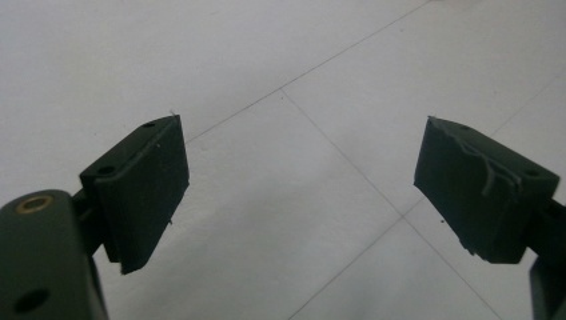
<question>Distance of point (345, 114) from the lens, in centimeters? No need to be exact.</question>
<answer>16</answer>
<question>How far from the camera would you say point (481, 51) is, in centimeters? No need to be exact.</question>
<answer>18</answer>
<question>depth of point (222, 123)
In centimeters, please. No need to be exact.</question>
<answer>15</answer>
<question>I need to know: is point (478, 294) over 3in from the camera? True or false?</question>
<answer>True</answer>
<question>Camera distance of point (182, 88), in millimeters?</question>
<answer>161</answer>
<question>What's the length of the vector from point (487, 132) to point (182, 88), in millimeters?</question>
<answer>168</answer>
